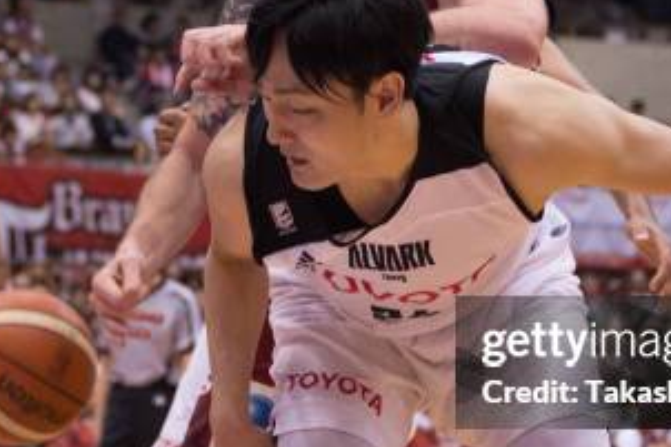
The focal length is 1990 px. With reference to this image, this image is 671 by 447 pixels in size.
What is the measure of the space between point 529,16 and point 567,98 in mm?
464

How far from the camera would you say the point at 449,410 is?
409cm

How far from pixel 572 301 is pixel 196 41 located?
102 cm

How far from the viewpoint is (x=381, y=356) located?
4.07 m

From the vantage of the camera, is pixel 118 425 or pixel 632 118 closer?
pixel 632 118

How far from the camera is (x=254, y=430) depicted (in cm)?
410

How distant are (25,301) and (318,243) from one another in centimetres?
192

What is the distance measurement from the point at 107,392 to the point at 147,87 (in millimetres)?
10627

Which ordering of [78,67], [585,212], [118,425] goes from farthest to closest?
[78,67] → [585,212] → [118,425]

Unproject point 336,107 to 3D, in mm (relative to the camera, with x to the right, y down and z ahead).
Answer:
(2, -207, 3559)

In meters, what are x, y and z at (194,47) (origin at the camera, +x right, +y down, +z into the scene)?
(-0.27, -0.33, 3.76)

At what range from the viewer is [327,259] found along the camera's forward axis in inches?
153

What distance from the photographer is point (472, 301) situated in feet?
13.2

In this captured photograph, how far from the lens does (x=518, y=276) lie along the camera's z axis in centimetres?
413

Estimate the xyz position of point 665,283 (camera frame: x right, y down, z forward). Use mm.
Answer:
(730, 133, 4396)

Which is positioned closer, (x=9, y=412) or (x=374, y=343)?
(x=374, y=343)

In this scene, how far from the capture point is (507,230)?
3.88m

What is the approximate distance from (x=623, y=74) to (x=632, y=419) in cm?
2032

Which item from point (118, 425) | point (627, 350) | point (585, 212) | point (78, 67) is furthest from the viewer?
point (78, 67)

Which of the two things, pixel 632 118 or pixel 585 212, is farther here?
pixel 585 212

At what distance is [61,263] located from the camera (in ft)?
53.4

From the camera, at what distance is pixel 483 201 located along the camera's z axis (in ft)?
12.4

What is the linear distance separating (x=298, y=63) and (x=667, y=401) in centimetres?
163
